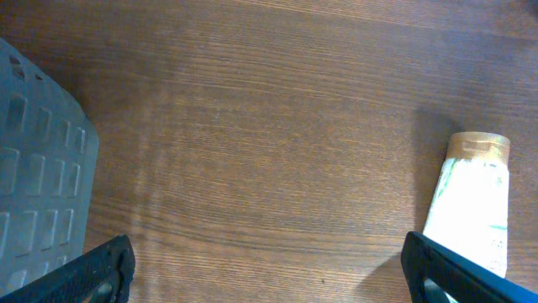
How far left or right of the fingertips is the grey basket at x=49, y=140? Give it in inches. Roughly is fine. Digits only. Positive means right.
-6
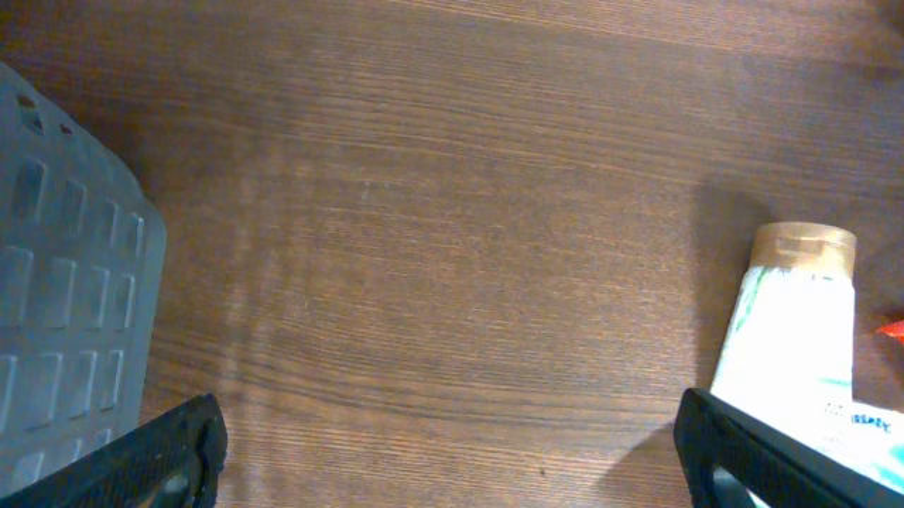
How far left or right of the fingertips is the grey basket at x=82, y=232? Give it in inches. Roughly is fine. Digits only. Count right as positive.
-6
